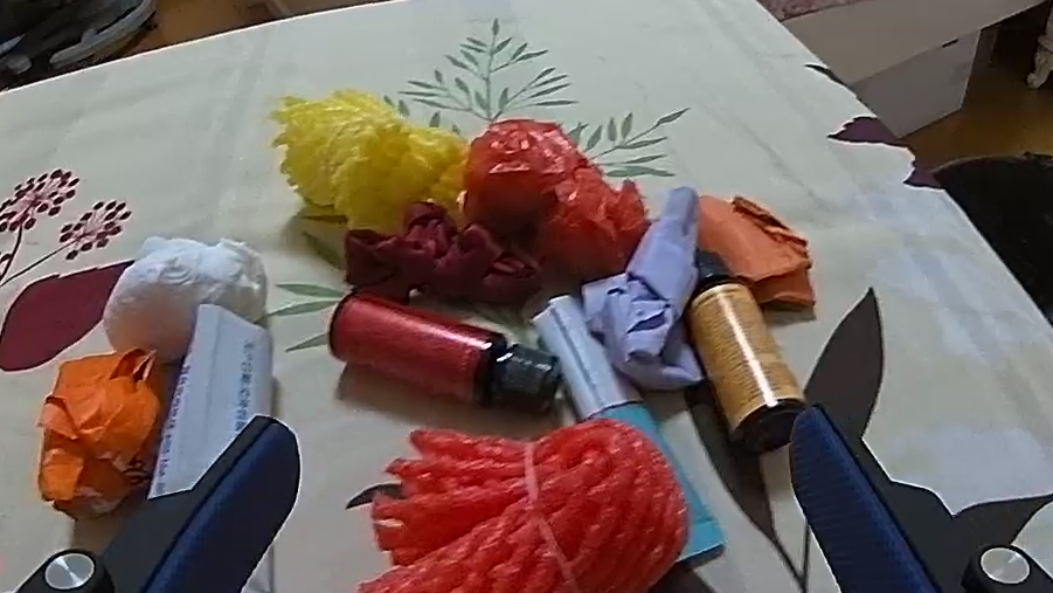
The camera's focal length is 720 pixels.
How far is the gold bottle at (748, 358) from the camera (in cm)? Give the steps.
True span ≈ 2.3 cm
Edge pixels: (706, 378), (777, 346)
Span in the image = √((777 - 706)² + (378 - 346)²) = 78 px
Distance = focal length × true span / span in the image = 720 × 2.3 / 78 = 21.2 cm
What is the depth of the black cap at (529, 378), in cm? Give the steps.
True span ≈ 2.1 cm
Edge pixels: (488, 369), (559, 385)
Span in the image = √((559 - 488)² + (385 - 369)²) = 73 px
Distance = focal length × true span / span in the image = 720 × 2.1 / 73 = 20.7 cm
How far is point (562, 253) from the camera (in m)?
0.243
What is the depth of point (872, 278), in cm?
25.7
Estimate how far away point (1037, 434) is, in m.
0.198
